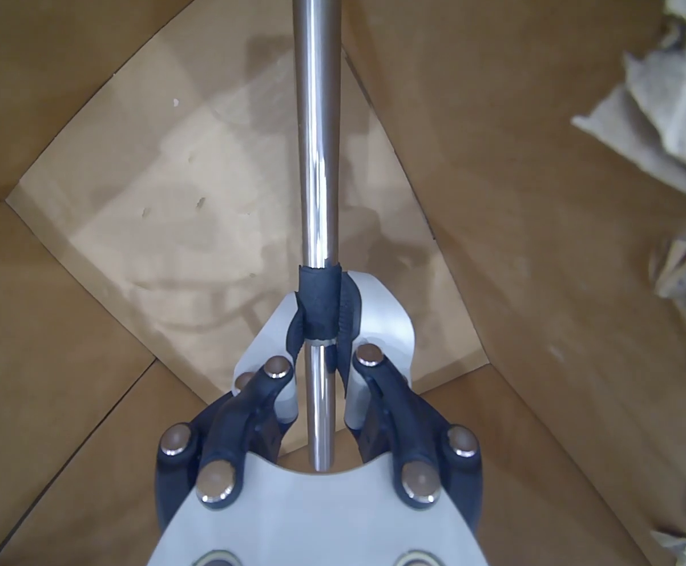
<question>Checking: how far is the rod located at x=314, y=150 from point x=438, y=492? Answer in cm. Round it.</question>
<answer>Close to 10 centimeters.</answer>
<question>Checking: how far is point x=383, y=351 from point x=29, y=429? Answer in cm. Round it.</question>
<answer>Close to 19 centimeters.</answer>
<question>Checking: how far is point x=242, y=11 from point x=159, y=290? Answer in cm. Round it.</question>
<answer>Close to 17 centimeters.</answer>
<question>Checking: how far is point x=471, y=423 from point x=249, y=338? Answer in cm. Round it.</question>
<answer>Close to 17 centimeters.</answer>
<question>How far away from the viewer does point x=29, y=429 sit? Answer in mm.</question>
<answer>The depth is 125 millimeters.</answer>
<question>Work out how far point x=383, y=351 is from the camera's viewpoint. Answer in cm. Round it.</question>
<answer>9 centimeters from the camera.</answer>
